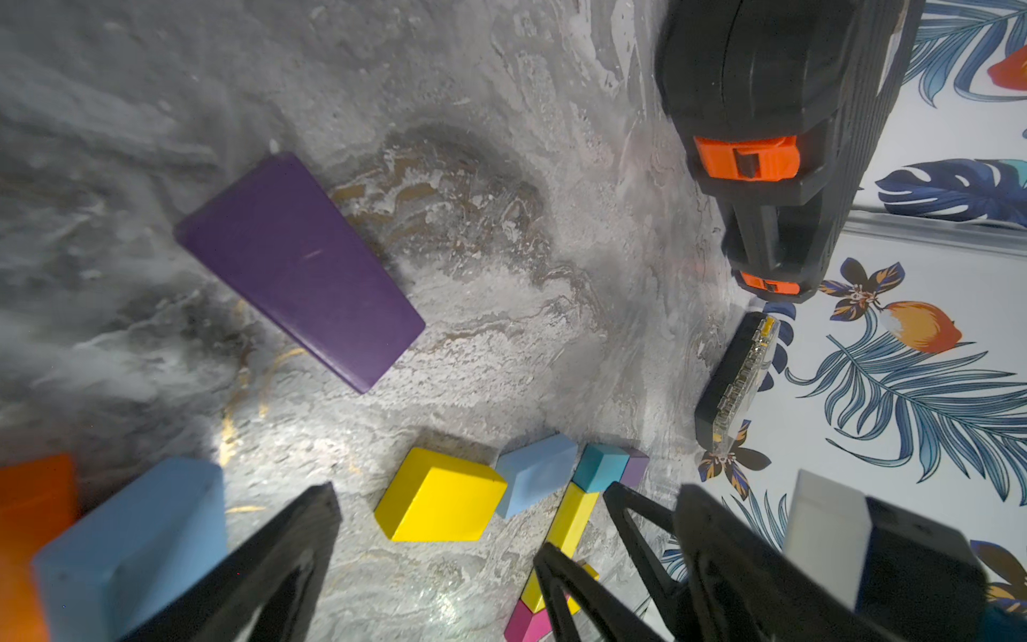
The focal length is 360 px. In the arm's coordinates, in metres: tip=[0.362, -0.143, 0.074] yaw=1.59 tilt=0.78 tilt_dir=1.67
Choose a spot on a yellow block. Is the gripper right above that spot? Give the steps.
Yellow block: at (440, 500)
Spot straight below the gripper: (390, 397)
Offset right in the image ≈ 0.008 m
Offset up in the image ≈ -0.046 m
Image right, in the arm's axes = (cos(yaw), sin(yaw)) = (cos(1.59), sin(1.59)) = (-0.019, 1.000)
Image up, in the arm's axes = (-sin(yaw), cos(yaw)) = (-1.000, -0.019)
Move = offset right * image right + offset up * image up = 0.008 * (-0.019, 1.000) + (-0.046) * (-1.000, -0.019) = (0.046, 0.009) m
New position = tip + move = (0.362, -0.143) + (0.046, 0.009) = (0.408, -0.134) m
Distance to move = sqrt(0.046^2 + 0.009^2) = 0.047 m
Lined up (within 0.02 m)? 0.047 >= 0.02, so no
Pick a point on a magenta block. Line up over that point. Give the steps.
Magenta block: at (529, 620)
Spot straight below the gripper: (390, 397)
Offset right in the image ≈ 0.071 m
Offset up in the image ≈ -0.217 m
Image right, in the arm's axes = (cos(yaw), sin(yaw)) = (cos(1.59), sin(1.59)) = (-0.019, 1.000)
Image up, in the arm's axes = (-sin(yaw), cos(yaw)) = (-1.000, -0.019)
Move = offset right * image right + offset up * image up = 0.071 * (-0.019, 1.000) + (-0.217) * (-1.000, -0.019) = (0.216, 0.075) m
New position = tip + move = (0.362, -0.143) + (0.216, 0.075) = (0.578, -0.068) m
Distance to move = sqrt(0.216^2 + 0.075^2) = 0.229 m
Lined up to begin with (within 0.02 m)? 0.229 >= 0.02, so no
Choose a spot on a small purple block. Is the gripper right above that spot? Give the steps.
Small purple block: at (636, 466)
Spot straight below the gripper: (390, 397)
Offset right in the image ≈ 0.214 m
Offset up in the image ≈ -0.181 m
Image right, in the arm's axes = (cos(yaw), sin(yaw)) = (cos(1.59), sin(1.59)) = (-0.019, 1.000)
Image up, in the arm's axes = (-sin(yaw), cos(yaw)) = (-1.000, -0.019)
Move = offset right * image right + offset up * image up = 0.214 * (-0.019, 1.000) + (-0.181) * (-1.000, -0.019) = (0.177, 0.217) m
New position = tip + move = (0.362, -0.143) + (0.177, 0.217) = (0.539, 0.074) m
Distance to move = sqrt(0.177^2 + 0.217^2) = 0.280 m
Lined up (within 0.02 m)? 0.280 >= 0.02, so no
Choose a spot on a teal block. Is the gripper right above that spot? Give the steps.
Teal block: at (604, 460)
Spot straight below the gripper: (390, 397)
Offset right in the image ≈ 0.149 m
Offset up in the image ≈ -0.127 m
Image right, in the arm's axes = (cos(yaw), sin(yaw)) = (cos(1.59), sin(1.59)) = (-0.019, 1.000)
Image up, in the arm's axes = (-sin(yaw), cos(yaw)) = (-1.000, -0.019)
Move = offset right * image right + offset up * image up = 0.149 * (-0.019, 1.000) + (-0.127) * (-1.000, -0.019) = (0.124, 0.151) m
New position = tip + move = (0.362, -0.143) + (0.124, 0.151) = (0.486, 0.008) m
Distance to move = sqrt(0.124^2 + 0.151^2) = 0.195 m
Lined up (within 0.02 m)? 0.195 >= 0.02, so no
